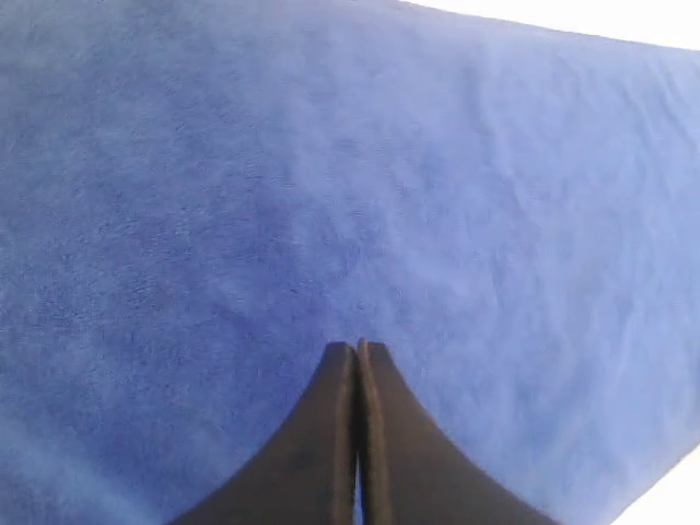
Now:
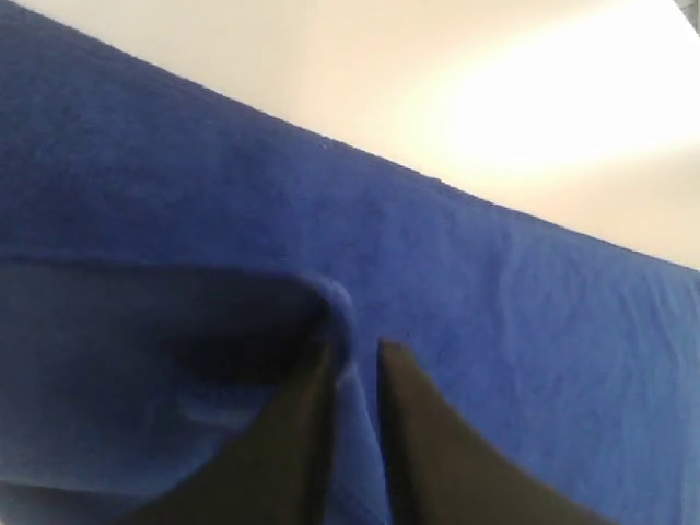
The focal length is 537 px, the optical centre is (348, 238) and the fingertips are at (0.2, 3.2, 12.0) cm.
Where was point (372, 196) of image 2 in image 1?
[311, 24]
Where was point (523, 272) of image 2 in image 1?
[507, 82]
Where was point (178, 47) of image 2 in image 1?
out of view
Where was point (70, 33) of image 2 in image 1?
out of view
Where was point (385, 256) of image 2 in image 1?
[344, 87]
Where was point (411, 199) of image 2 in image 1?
[357, 19]
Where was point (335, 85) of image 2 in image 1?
out of view
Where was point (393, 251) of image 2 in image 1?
[351, 80]
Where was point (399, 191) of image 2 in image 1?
[340, 13]
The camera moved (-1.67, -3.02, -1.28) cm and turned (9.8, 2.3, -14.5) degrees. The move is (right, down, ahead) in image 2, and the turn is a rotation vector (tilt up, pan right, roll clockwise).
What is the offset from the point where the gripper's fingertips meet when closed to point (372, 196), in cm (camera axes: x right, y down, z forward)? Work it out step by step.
In image 1: (311, 24)
Lens distortion: small
With the camera's turn undone = (311, 24) rotated by (-9.8, -2.3, 14.5) degrees = (333, 119)
Shift in y = 119 − 196 = -77 px
Pixels from centre = 119 − 238 = -119 px
Depth = (focal length × move down − pixels from centre × move ahead) / shift = (537 × (-3.02) − (-119) × (-1.28)) / (-77) = (-1621.74 − 152.32) / (-77) = -1774.06 / (-77) = 23.0 cm
Right of the camera = (x − centre x) × depth / focal length = (372 − 348) × 23.0 / 537 = 1.0 cm
Down from the camera = (y − centre y) × depth / focal length = (196 − 238) × 23.0 / 537 = -1.8 cm
From the fingertips = (right, down, depth) − fingertips = (1.0, -1.8, 23.0) − (0.2, 3.2, 12.0) = (0.8, -5.0, 11.0) cm
Between the fingers? no
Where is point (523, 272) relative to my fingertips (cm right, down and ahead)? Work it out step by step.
In image 1: (507, 82)
Lens distortion: small
With the camera's turn undone = (507, 82) rotated by (-9.8, -2.3, 14.5) degrees = (501, 218)
Shift in y = 218 − 272 = -54 px
Pixels from centre = 218 − 238 = -20 px
Depth = (focal length × move down − pixels from centre × move ahead) / shift = (537 × (-3.02) − (-20) × (-1.28)) / (-54) = (-1621.74 − 25.6) / (-54) = -1647.34 / (-54) = 30.5 cm
Right of the camera = (x − centre x) × depth / focal length = (523 − 348) × 30.5 / 537 = 9.9 cm
Down from the camera = (y − centre y) × depth / focal length = (272 − 238) × 30.5 / 537 = 1.9 cm
From the fingertips = (right, down, depth) − fingertips = (9.9, 1.9, 30.5) − (0.2, 3.2, 12.0) = (9.7, -1.3, 18.5) cm
Between the fingers? no
